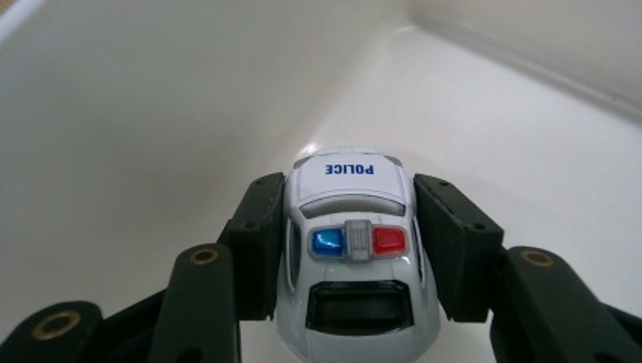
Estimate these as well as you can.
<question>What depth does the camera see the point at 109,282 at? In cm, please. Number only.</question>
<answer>10</answer>
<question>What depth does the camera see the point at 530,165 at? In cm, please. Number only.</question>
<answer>13</answer>
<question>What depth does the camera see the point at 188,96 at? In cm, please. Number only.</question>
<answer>9</answer>
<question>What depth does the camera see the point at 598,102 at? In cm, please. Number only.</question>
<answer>13</answer>
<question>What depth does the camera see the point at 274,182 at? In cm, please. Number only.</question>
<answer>9</answer>
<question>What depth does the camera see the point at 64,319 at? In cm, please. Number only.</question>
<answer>6</answer>
